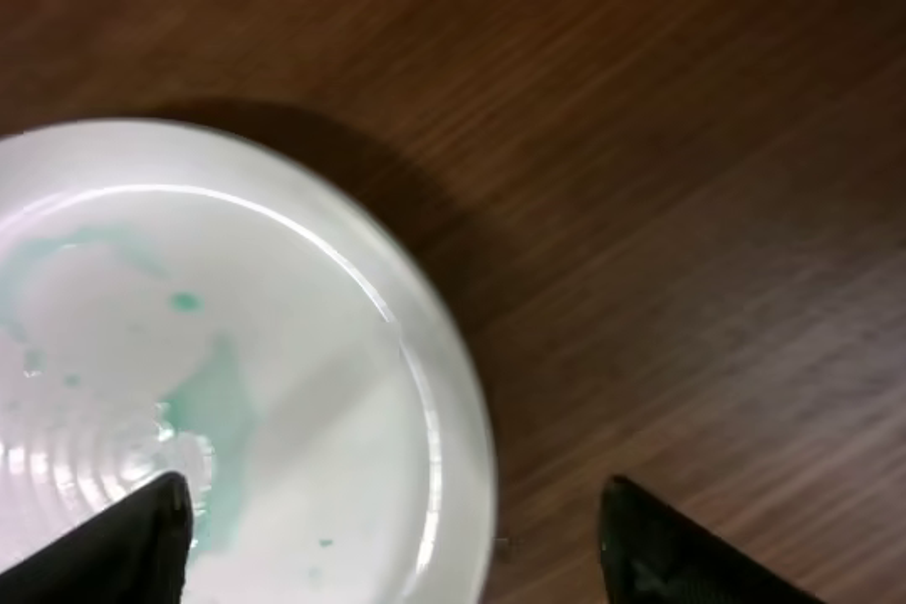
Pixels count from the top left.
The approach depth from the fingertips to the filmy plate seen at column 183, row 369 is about 6.0 cm.
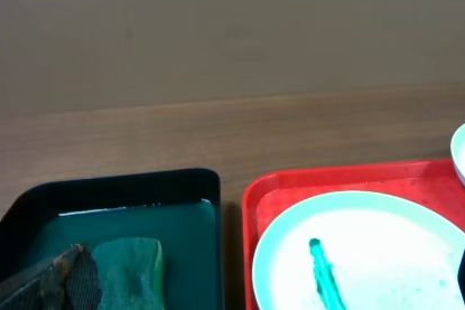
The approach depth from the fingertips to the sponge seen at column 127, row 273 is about 12.4 cm.
